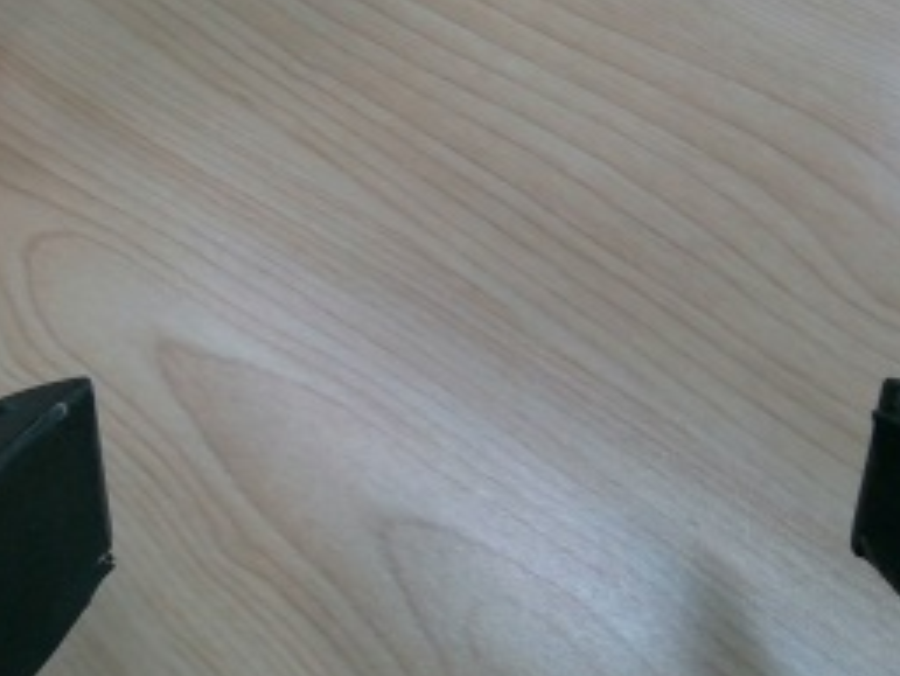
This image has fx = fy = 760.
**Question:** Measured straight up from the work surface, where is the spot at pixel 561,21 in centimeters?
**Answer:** 0.0

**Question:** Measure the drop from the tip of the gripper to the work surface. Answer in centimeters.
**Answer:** 2.4

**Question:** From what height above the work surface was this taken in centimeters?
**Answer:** 12.5

